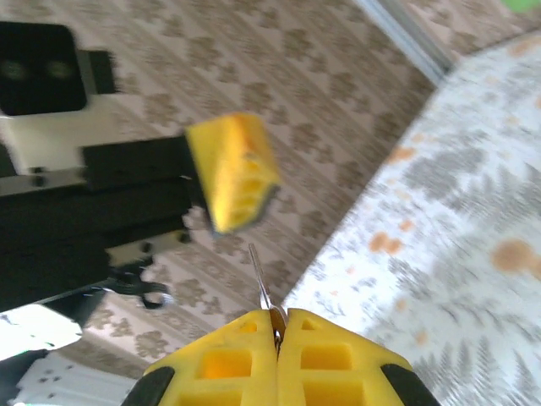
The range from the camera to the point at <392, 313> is 0.430 meters.
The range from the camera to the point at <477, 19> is 0.608 meters.
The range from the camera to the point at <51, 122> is 0.166 meters.
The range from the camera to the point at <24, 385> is 0.382 meters.
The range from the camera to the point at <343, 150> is 0.751 meters.
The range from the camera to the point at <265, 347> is 0.071 meters.
